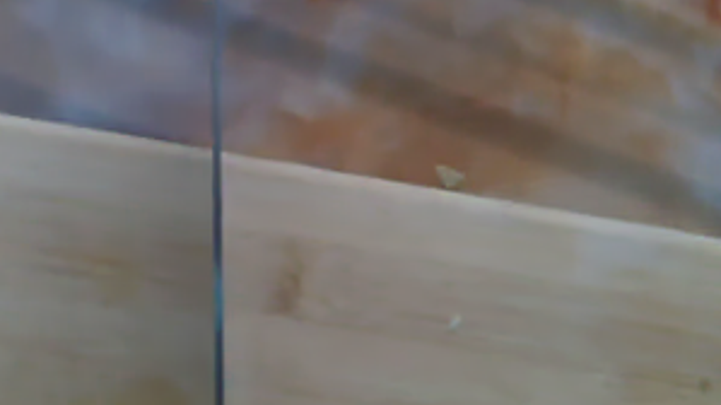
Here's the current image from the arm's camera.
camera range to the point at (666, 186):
30.5 cm
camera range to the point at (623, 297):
28.7 cm
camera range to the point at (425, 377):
28.3 cm
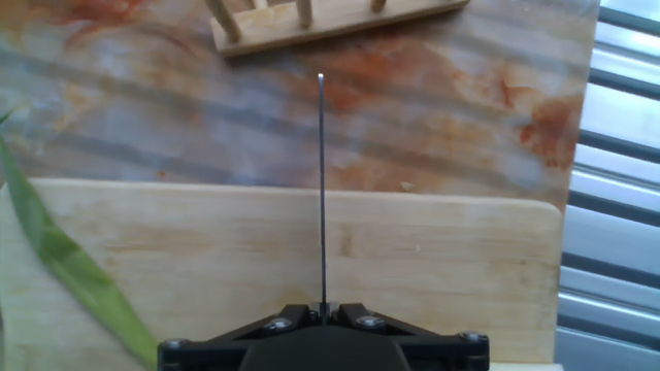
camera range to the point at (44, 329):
27.1 cm
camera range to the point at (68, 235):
27.0 cm
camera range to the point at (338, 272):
27.7 cm
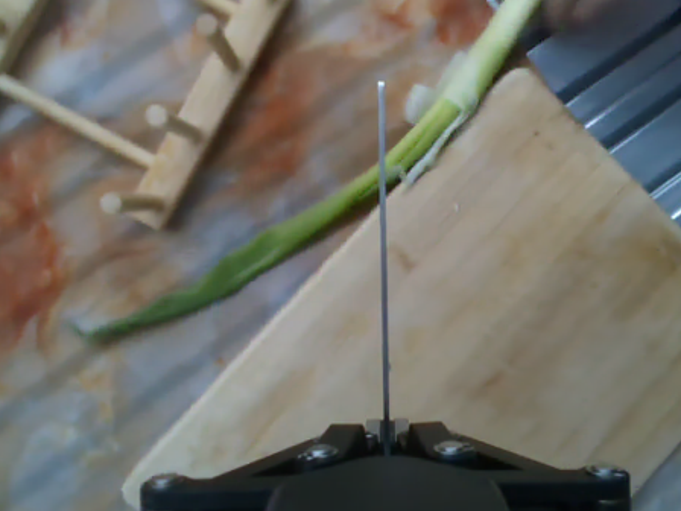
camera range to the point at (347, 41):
40.0 cm
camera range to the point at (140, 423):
41.1 cm
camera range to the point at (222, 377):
39.5 cm
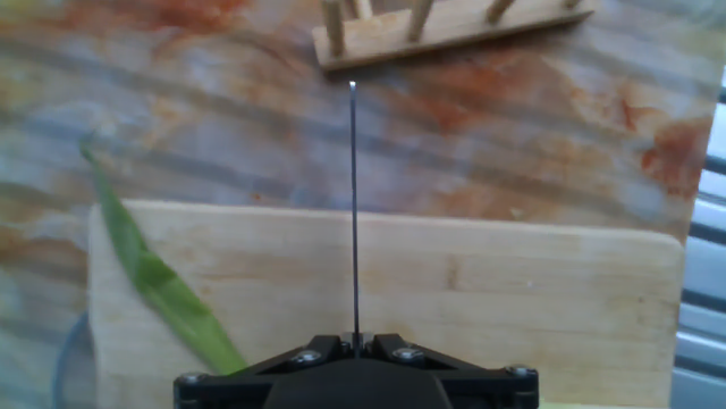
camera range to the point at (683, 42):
29.4 cm
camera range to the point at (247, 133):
29.5 cm
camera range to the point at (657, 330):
28.9 cm
